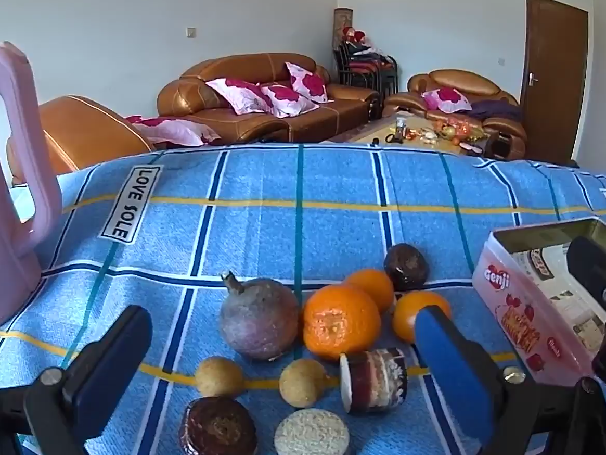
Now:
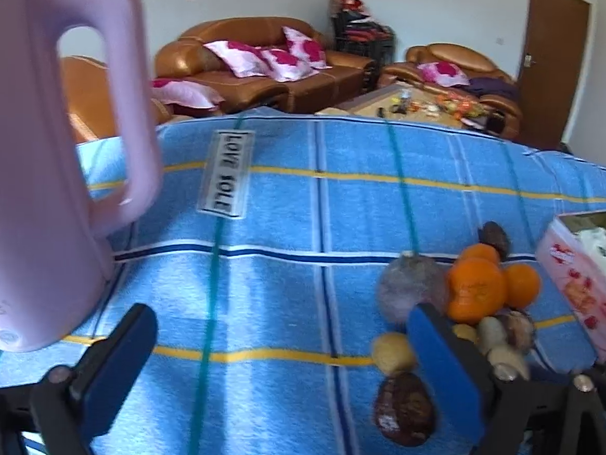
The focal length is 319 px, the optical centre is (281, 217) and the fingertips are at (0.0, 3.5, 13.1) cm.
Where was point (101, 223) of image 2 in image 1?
[18, 246]
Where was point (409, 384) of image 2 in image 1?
[219, 408]
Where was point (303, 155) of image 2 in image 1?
[200, 185]
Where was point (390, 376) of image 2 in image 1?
[205, 398]
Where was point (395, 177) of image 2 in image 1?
[291, 201]
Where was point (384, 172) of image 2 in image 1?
[280, 196]
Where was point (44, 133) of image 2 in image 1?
out of view
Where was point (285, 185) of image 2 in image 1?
[176, 213]
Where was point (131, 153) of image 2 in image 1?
[32, 192]
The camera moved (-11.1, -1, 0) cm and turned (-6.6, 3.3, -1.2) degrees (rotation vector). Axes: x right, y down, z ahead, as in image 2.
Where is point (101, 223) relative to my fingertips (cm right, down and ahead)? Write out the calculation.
Same point in image 1: (18, 246)
Lens distortion: too large to triangulate
Estimated depth: about 18.5 cm
Right of the camera: about -11.8 cm
Down from the camera: about 0.4 cm
Offset = (right, down, depth) - fingertips = (-11.8, 0.4, 18.5) - (0.0, 3.5, 13.1) = (-11.8, -3.1, 5.4) cm
Would closing now pinch that exact spot? no
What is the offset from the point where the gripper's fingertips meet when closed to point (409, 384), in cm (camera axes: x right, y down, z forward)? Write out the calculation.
Same point in image 1: (219, 408)
Lens distortion: too large to triangulate
Estimated depth: about 13.3 cm
Right of the camera: about 6.3 cm
Down from the camera: about 8.3 cm
Offset = (right, down, depth) - fingertips = (6.3, 8.3, 13.3) - (0.0, 3.5, 13.1) = (6.3, 4.8, 0.2) cm
Would closing now pinch that exact spot? no
